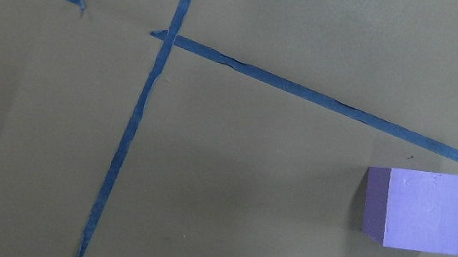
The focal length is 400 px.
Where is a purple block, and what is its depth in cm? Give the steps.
Position in the image: (415, 208)
Opposite edges: (411, 250), (419, 171)
Size in pixels = sqrt((419 - 411)**2 + (250 - 171)**2) = 79 px
Real size ~ 5.9 cm
Depth = focal length * real size / size in pixels = 400 * 5.9 / 79 = 29.9 cm
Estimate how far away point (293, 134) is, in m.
0.36
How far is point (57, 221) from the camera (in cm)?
36.0
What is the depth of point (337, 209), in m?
0.36
